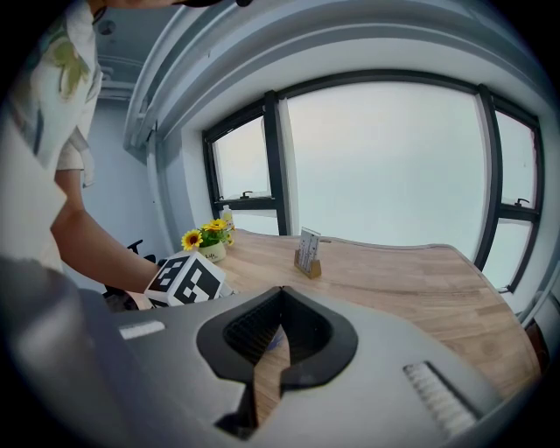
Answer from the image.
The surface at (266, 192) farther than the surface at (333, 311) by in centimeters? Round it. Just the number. 108
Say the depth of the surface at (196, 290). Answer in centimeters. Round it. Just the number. 12
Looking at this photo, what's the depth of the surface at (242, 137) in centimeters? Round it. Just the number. 107
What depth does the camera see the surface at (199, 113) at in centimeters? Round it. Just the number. 85
